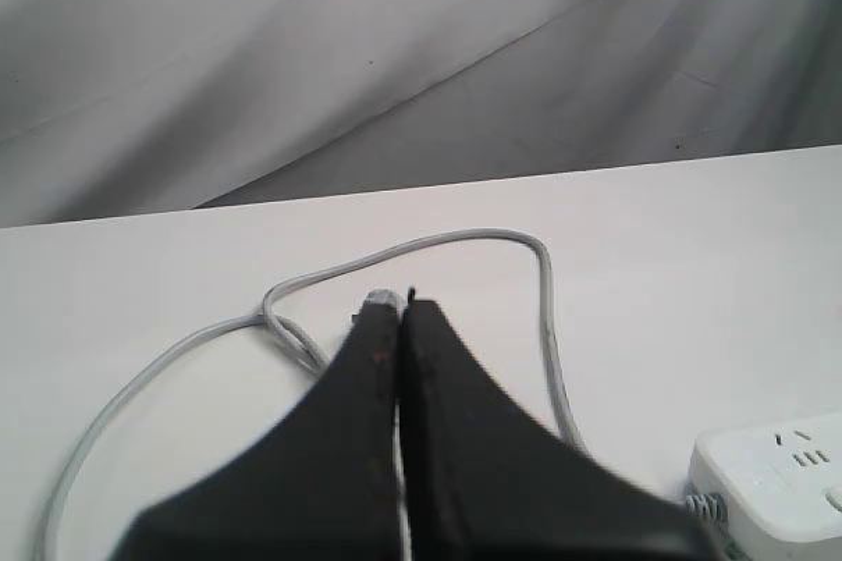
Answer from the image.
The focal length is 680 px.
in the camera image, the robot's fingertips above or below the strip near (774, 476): above
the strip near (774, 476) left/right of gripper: right
